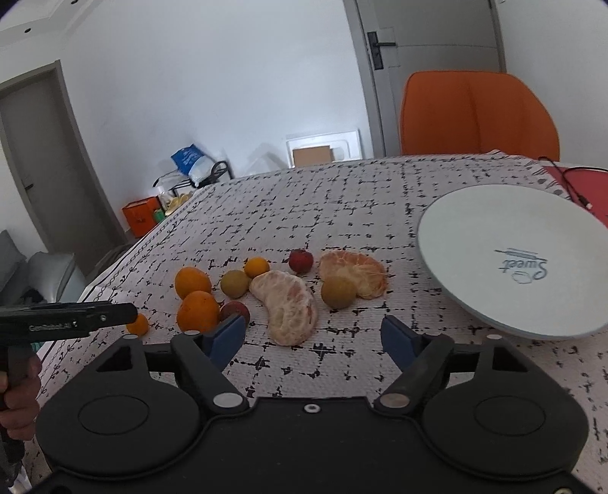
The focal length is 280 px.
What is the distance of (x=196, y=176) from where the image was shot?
180.7cm

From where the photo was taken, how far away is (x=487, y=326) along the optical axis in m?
0.177

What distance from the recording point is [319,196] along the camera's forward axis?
0.410 m

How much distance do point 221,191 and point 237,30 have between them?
1.532m

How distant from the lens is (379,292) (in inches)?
8.98

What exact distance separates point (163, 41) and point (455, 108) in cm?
202.3

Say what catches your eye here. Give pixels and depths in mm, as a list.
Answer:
- peeled segment (288, 303): 226 mm

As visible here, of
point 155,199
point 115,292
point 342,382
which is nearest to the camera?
point 342,382

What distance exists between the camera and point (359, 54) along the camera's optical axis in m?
1.322

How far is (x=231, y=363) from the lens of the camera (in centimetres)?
20.4

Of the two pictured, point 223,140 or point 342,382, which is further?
point 223,140

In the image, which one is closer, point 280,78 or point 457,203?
point 457,203

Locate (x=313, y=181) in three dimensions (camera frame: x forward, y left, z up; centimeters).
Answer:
(47.5, -0.2, 11.8)

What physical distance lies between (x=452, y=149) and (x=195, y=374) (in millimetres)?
754

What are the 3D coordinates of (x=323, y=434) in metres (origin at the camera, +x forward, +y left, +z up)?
(0.047, -0.002, -0.036)

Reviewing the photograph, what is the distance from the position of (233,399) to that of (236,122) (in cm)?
199.5

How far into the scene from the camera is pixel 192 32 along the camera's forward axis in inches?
54.30

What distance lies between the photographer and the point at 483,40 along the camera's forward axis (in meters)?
1.059
